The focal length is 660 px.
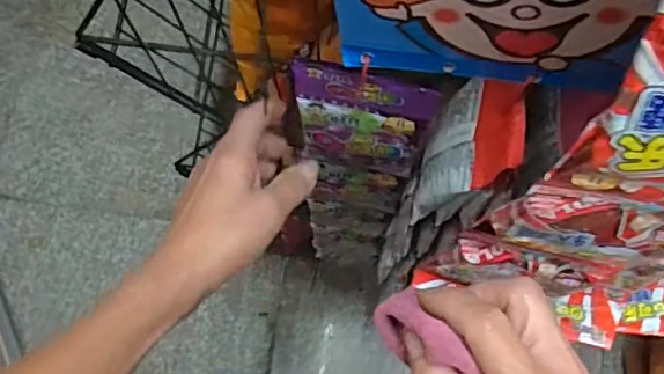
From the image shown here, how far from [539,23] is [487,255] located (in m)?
0.146

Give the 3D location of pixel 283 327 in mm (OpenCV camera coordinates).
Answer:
(-89, 260, 1235)

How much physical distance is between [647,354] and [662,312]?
0.741m

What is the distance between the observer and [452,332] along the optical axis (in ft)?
1.018

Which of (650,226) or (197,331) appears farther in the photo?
(197,331)

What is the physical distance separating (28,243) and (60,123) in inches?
10.20

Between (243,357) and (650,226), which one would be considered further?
(243,357)

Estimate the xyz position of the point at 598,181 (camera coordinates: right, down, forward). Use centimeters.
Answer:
(10.5, -0.2, 26.3)

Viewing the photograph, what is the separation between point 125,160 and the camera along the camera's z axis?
4.338ft

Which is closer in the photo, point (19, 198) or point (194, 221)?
point (194, 221)

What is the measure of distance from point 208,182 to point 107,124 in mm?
1078

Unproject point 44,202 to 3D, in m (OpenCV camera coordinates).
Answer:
(-0.573, 0.030, 1.320)

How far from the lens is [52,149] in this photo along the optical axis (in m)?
1.349

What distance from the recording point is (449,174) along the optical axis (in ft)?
1.436

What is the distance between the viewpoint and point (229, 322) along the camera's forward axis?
47.97 inches

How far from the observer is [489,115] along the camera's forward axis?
0.420 metres

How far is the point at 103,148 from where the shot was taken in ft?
4.440

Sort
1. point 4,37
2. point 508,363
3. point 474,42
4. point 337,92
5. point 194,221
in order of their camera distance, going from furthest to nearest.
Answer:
point 4,37 > point 337,92 > point 194,221 > point 474,42 > point 508,363

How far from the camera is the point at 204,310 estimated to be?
1226mm

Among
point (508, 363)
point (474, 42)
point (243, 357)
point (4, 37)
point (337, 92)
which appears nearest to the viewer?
point (508, 363)

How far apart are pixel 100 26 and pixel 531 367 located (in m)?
1.303

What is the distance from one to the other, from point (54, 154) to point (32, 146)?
1.96 inches

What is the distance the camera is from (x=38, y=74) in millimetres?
1392
